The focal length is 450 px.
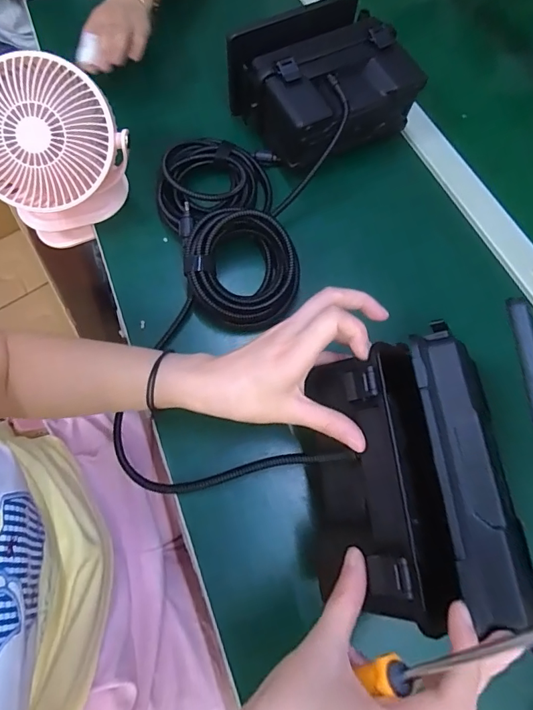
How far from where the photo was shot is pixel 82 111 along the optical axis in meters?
0.37

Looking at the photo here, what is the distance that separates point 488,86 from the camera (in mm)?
785

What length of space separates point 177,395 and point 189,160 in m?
0.28

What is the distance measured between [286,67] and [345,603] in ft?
1.49

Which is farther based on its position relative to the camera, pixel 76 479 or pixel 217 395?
pixel 76 479

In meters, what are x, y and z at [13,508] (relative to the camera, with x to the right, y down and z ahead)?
(-0.149, 0.079, 0.273)

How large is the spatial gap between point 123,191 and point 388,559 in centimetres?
42.0

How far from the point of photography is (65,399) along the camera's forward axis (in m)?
0.38

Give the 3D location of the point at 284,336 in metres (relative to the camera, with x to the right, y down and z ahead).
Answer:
(0.010, -0.024, 0.338)

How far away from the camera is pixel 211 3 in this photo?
557 mm

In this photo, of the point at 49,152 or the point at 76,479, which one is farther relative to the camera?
the point at 76,479

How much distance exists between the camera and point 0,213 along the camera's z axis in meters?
1.08

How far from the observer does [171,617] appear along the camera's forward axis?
54.6 centimetres

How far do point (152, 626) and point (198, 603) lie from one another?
0.06 m

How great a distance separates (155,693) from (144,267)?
1.362ft

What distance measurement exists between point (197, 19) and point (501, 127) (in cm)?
62.7

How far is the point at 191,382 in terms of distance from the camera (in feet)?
1.16

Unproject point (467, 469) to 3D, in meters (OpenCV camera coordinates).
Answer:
(0.119, 0.058, 0.306)

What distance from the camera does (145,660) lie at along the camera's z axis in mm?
523

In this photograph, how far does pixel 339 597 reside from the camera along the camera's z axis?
324 mm
